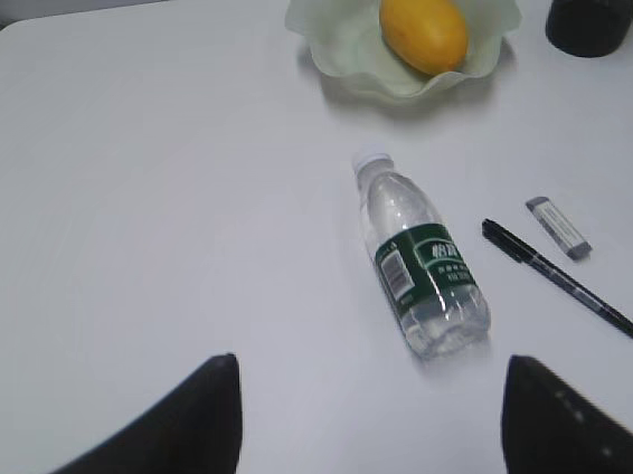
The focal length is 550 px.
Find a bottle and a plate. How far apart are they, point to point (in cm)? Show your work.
Bottle: at (424, 269), depth: about 34.9 cm
Plate: at (358, 57), depth: about 53.6 cm
Difference across the image: about 20.4 cm
Depth difference = 53.6 - 34.9 = 18.7 cm
Distance = sqrt(difference across the image^2 + depth difference^2) = sqrt(20.4^2 + 18.7^2) = 27.7 cm
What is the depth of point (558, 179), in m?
0.45
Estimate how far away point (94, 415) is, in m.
0.37
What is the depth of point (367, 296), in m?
0.40
